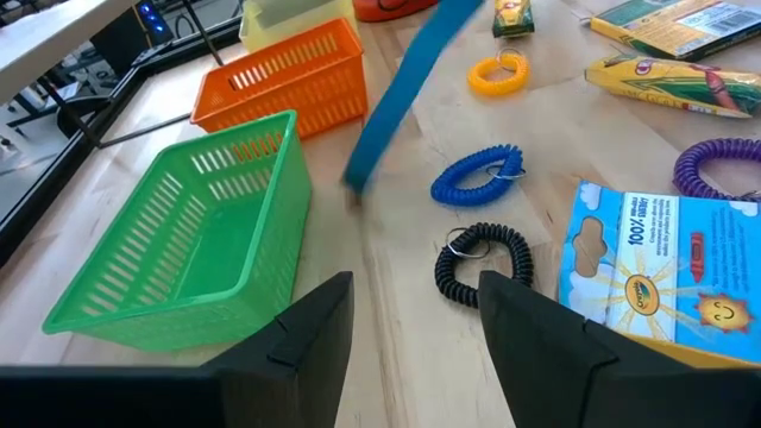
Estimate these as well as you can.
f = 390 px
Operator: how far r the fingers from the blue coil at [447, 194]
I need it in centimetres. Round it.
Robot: Around 13 cm, I'd say.
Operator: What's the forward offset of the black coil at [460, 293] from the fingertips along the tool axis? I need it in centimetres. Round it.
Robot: Around 7 cm to go.
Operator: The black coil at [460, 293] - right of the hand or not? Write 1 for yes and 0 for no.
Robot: 1
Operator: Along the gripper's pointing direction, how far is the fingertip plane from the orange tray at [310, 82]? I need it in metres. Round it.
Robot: Close to 0.22 m.
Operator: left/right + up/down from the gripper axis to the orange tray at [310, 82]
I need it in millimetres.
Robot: Move 68 mm left and 52 mm up.
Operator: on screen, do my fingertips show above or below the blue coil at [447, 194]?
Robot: In the frame, the fingertips are below the blue coil at [447, 194].
